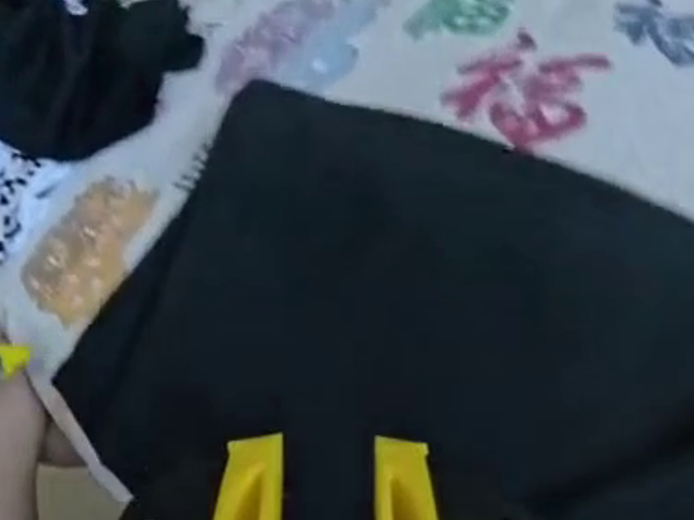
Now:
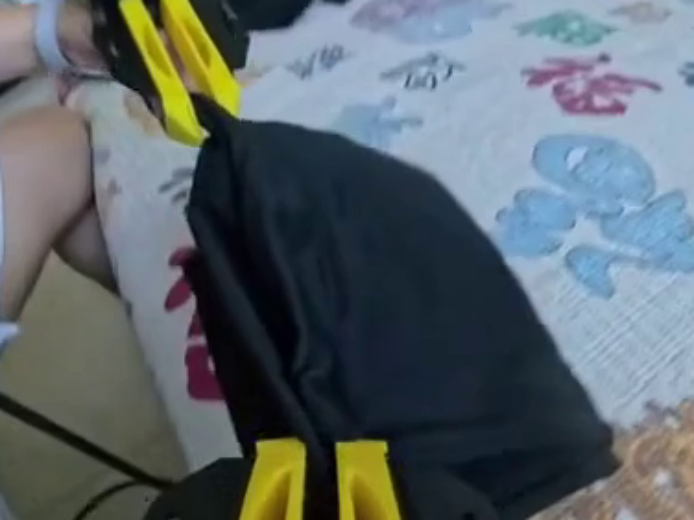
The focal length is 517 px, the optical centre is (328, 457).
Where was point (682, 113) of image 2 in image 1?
[646, 91]
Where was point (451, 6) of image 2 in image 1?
[317, 25]
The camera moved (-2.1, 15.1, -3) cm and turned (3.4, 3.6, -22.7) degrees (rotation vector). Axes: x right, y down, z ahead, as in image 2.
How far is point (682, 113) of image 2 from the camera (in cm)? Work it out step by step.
Same point in image 1: (646, 91)
Lens distortion: too large to triangulate
Depth by eye ~ 30.3 cm
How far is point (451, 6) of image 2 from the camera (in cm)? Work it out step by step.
Same point in image 1: (317, 25)
Lens distortion: too large to triangulate
Depth by eye ~ 44.4 cm
